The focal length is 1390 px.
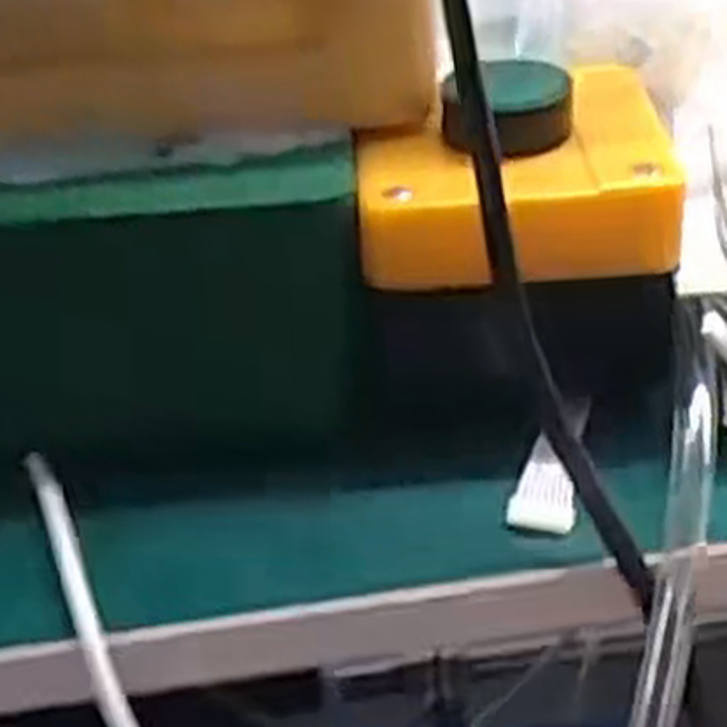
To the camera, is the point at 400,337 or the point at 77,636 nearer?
the point at 77,636

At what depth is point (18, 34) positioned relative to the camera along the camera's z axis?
0.304m

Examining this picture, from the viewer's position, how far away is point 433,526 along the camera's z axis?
0.288 metres

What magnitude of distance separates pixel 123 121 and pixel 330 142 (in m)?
0.047

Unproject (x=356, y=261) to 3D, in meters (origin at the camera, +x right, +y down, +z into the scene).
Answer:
(-0.002, -0.021, 0.293)

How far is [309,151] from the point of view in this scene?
11.94 inches

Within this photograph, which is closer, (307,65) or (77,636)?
(77,636)

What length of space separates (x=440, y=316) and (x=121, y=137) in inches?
3.28

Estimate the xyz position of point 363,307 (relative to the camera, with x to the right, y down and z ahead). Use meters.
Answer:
(0.000, -0.012, 0.297)

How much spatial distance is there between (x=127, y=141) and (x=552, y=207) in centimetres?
9.7

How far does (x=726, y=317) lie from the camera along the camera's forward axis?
0.294 m

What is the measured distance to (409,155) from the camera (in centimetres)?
30.8

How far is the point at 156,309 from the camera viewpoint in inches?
11.72

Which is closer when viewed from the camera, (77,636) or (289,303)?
(77,636)

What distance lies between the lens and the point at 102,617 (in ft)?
0.885

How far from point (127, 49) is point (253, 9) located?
30mm

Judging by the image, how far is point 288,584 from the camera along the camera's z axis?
277 mm

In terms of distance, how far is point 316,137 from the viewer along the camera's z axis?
309 mm

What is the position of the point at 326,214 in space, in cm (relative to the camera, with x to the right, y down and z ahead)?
(-0.8, -3.0, 28.5)

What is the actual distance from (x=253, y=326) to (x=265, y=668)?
0.243 ft
